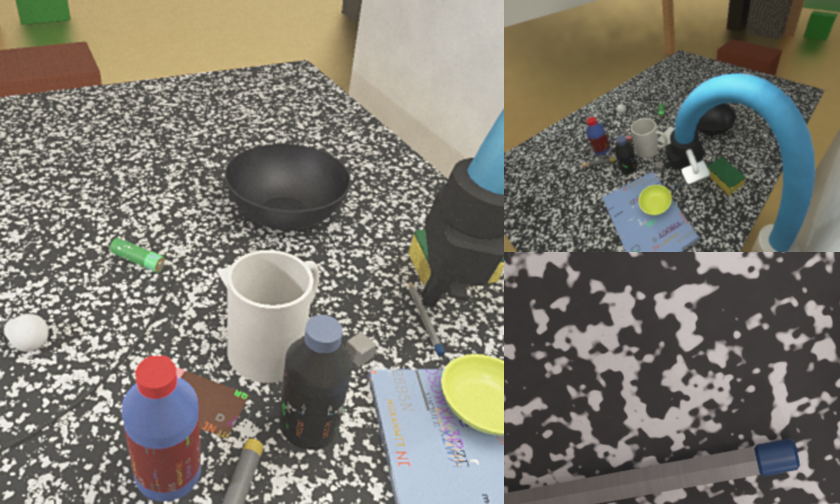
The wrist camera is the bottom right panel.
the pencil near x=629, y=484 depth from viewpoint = 15.3 cm
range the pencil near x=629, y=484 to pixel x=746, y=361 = 4.9 cm
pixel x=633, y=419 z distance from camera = 15.5 cm
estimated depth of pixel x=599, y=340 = 14.7 cm
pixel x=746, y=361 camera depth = 14.7 cm
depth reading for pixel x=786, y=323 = 14.3 cm
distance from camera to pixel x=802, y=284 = 13.9 cm
